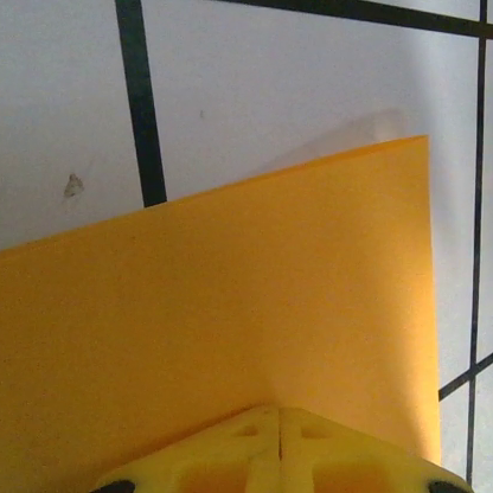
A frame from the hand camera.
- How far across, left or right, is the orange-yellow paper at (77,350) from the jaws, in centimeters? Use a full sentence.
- The horizontal offset in the image from the tool tip to the orange-yellow paper at (77,350) is 2.8 cm to the left.
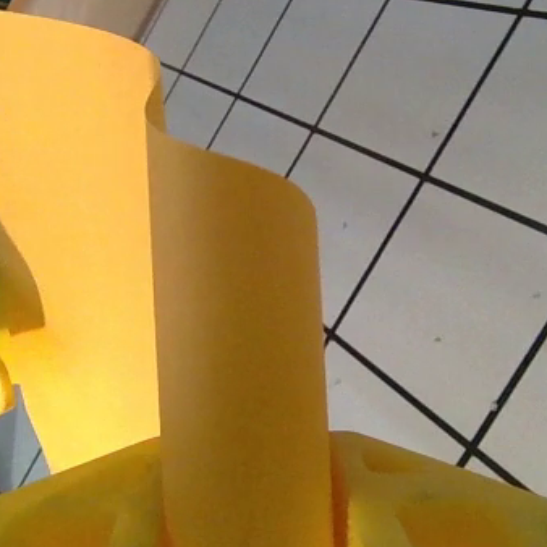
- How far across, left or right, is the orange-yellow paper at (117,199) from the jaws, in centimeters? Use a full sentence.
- The horizontal offset in the image from the tool tip to the orange-yellow paper at (117,199) is 2.7 cm to the left.
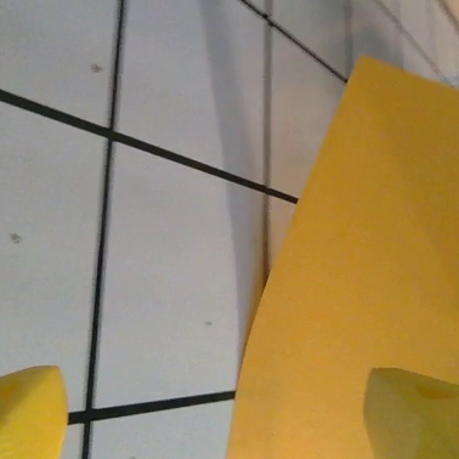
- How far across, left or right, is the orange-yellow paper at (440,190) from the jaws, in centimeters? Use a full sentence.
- The horizontal offset in the image from the tool tip to the orange-yellow paper at (440,190) is 10.8 cm to the right.
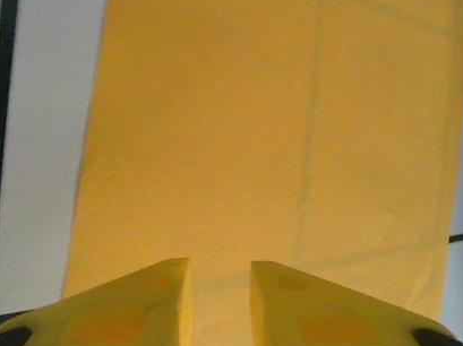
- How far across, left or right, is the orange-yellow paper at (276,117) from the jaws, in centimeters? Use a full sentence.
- The horizontal offset in the image from the tool tip to the orange-yellow paper at (276,117) is 1.9 cm to the right.
